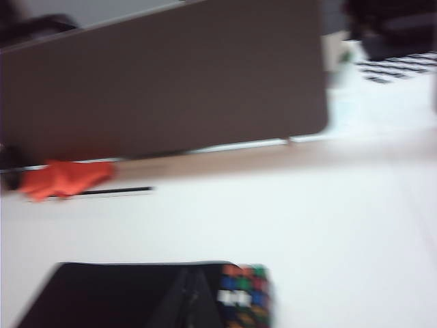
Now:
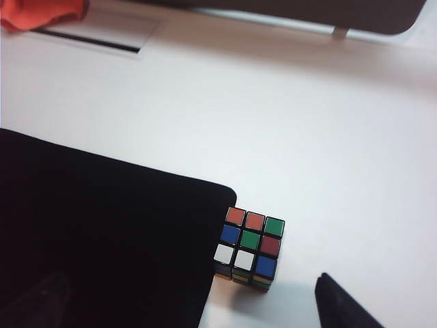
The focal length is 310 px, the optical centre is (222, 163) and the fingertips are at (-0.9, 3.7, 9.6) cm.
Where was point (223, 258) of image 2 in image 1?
[229, 300]
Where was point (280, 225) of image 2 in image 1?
[262, 269]
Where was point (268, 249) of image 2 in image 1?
[258, 287]
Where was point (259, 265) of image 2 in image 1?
[256, 300]
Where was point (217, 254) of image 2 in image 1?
[224, 298]
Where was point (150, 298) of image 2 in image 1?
out of view
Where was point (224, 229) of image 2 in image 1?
[221, 279]
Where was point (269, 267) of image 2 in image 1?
[261, 299]
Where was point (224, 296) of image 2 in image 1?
out of view
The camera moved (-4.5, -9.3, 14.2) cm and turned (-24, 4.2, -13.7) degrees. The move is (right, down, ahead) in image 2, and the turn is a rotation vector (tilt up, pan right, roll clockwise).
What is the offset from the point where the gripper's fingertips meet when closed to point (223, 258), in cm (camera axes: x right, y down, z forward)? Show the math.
Same point in image 1: (229, 300)
Lens distortion: small
Without the rotation = (229, 300) rotated by (24, -4.2, 13.7) degrees = (191, 159)
Shift in y = 159 - 258 = -99 px
Pixels from centre = 159 - 163 = -4 px
Depth = (focal length * move down - pixels from centre * move ahead) / shift = (310 * (-9.3) - (-4) * 14.2) / (-99) = (-2883 - (-56.8)) / (-99) = -2826.2 / (-99) = 28.5 cm
Right of the camera = (x - centre x) * depth / focal length = (223 - 222) * 28.5 / 310 = 0.1 cm
Down from the camera = (y - centre y) * depth / focal length = (258 - 163) * 28.5 / 310 = 8.7 cm
Offset = (right, down, depth) - fingertips = (0.1, 8.7, 28.5) - (-0.9, 3.7, 9.6) = (1.0, 5.0, 18.9) cm
Would the fingertips close on that exact spot? no
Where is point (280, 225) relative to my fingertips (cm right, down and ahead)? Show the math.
Same point in image 1: (262, 269)
Lens distortion: small
Without the rotation = (262, 269) rotated by (24, -4.2, 13.7) degrees = (228, 140)
Shift in y = 140 - 225 = -85 px
Pixels from centre = 140 - 163 = -23 px
Depth = (focal length * move down - pixels from centre * move ahead) / shift = (310 * (-9.3) - (-23) * 14.2) / (-85) = (-2883 - (-326.6)) / (-85) = -2556.4 / (-85) = 30.1 cm
Right of the camera = (x - centre x) * depth / focal length = (280 - 222) * 30.1 / 310 = 5.6 cm
Down from the camera = (y - centre y) * depth / focal length = (225 - 163) * 30.1 / 310 = 6.0 cm
Offset = (right, down, depth) - fingertips = (5.6, 6.0, 30.1) - (-0.9, 3.7, 9.6) = (6.5, 2.3, 20.5) cm
Would the fingertips close on that exact spot? no
